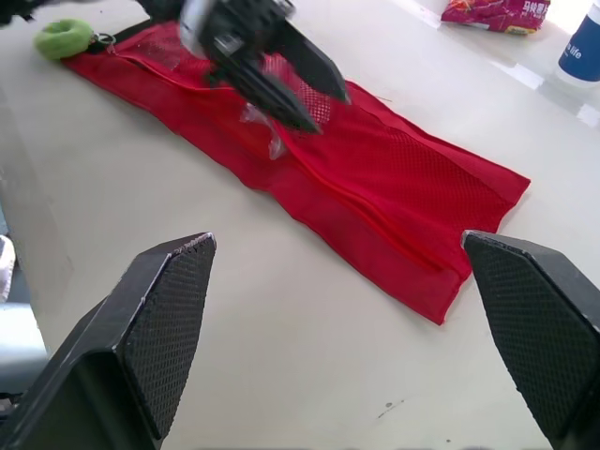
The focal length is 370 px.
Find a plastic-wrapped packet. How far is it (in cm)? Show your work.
Pixel: (504, 16)
Edge pixels: (442, 17), (545, 17)
Span in the image = 545 - 442 = 103 px
Physical span ≈ 13.7 cm
Distance = focal length · physical span / span in the image = 370 · 13.7 / 103 = 49.2 cm
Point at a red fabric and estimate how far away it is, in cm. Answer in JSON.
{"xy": [392, 194], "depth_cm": 31.3}
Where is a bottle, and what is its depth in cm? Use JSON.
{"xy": [577, 70], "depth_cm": 45.2}
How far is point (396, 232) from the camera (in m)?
0.288
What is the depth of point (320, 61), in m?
0.284
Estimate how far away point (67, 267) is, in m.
0.271
